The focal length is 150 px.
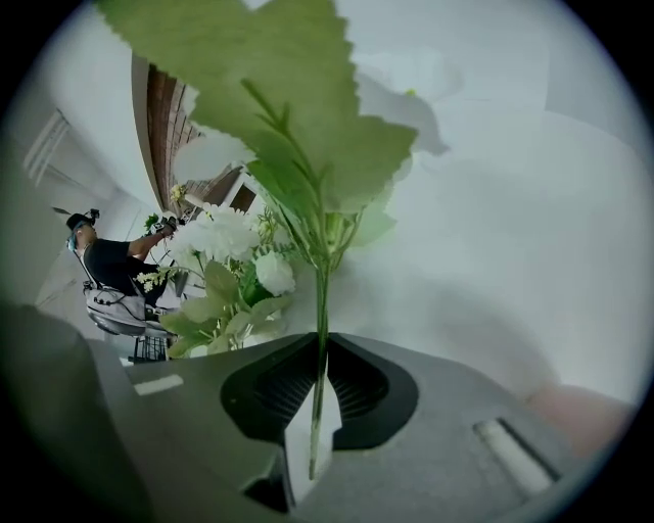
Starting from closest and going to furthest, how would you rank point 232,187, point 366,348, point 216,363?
point 216,363, point 366,348, point 232,187

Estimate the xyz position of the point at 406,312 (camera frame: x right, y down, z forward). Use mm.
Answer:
(60, 39, 101)

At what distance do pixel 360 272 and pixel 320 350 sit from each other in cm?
7.1

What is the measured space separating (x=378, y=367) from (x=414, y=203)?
13.1 centimetres

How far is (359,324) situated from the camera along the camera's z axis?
0.380 feet

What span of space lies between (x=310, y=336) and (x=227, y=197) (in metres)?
0.927

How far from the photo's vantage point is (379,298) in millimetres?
115

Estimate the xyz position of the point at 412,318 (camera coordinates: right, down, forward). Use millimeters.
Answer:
(63, 42, 97)

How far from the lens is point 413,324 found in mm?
95

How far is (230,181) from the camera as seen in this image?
2.647 feet

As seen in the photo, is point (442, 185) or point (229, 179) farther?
point (229, 179)

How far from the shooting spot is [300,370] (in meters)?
0.078

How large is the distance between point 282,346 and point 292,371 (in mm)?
15

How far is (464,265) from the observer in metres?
0.088

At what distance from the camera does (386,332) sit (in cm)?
10.3

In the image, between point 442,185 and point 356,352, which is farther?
point 442,185

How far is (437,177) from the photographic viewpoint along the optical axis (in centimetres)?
11.7

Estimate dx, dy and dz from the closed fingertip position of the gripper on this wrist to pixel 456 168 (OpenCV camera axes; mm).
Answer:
(135, -141, 2)

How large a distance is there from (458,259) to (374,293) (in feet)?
0.226

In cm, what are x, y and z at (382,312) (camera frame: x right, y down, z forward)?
(4.5, 4.1, 11.0)

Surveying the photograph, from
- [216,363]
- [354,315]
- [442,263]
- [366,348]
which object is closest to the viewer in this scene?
[216,363]

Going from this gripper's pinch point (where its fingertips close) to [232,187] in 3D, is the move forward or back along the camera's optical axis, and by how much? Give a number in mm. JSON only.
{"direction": "forward", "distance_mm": 644}

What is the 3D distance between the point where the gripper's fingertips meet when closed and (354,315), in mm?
35

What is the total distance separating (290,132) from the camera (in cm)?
6.3

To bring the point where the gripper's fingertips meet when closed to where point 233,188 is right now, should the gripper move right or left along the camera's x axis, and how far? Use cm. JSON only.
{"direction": "left", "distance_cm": 50.9}

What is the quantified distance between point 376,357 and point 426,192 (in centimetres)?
14.0
